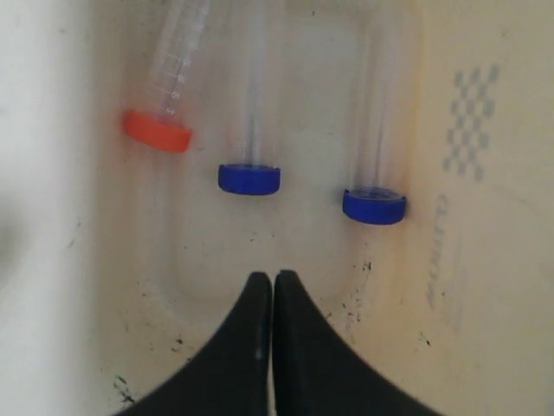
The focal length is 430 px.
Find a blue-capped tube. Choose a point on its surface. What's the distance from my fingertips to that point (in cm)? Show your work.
Where the fingertips would meet: pixel (273, 303), depth: about 12.0 cm
Blue-capped tube: pixel (248, 178), depth: about 22.1 cm
Ahead = object depth - fingertip depth = 22.1 - 12.0 = 10.1 cm
Right of the fingertips: about -1.3 cm
Down from the fingertips: about -3.8 cm
Straight-line distance = sqrt(ahead^2 + right^2 + down^2) = sqrt(10.1^2 + (-1.3)^2 + (-3.8)^2) = 10.9 cm
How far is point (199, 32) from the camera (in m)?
0.240
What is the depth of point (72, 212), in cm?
18.3
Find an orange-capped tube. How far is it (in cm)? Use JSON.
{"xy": [157, 130], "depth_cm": 21.9}
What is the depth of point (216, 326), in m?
0.270
